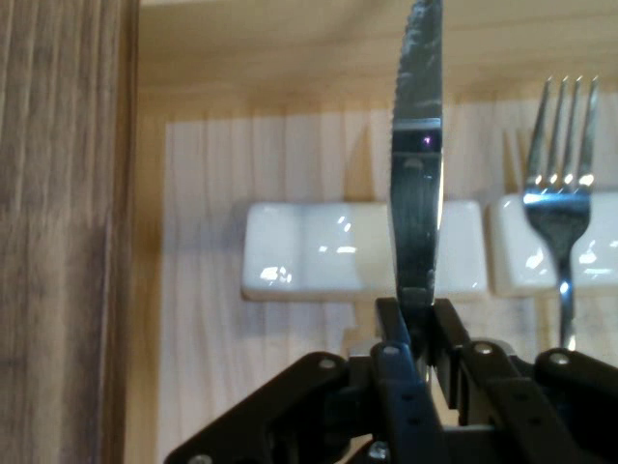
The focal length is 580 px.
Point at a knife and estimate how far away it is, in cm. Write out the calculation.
Pixel: (415, 203)
Opposite edges: (391, 158), (441, 158)
Span in pixels = 441 - 391 = 50 px
True span: about 1.3 cm
Distance from the camera = focal length * true span / span in pixels = 580 * 1.3 / 50 = 15.1 cm
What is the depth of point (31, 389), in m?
0.171
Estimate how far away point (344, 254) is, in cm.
27.3
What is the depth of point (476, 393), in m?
0.124
